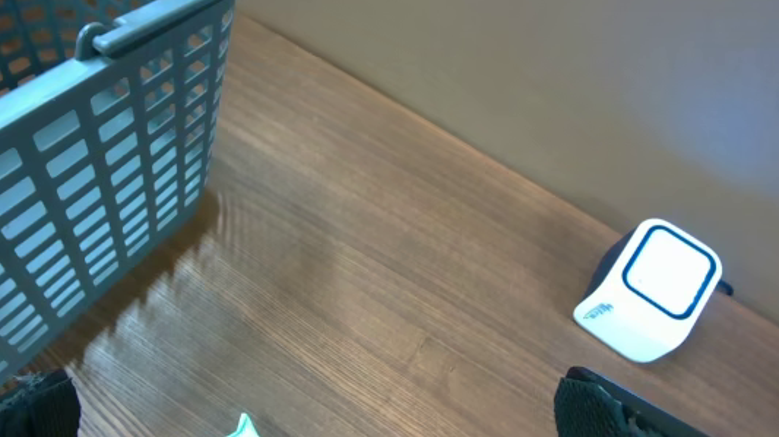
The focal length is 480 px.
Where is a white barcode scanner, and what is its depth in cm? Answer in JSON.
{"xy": [658, 275], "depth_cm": 47.5}
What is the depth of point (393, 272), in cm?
51.1
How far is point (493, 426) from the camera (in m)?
0.44
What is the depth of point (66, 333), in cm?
41.6
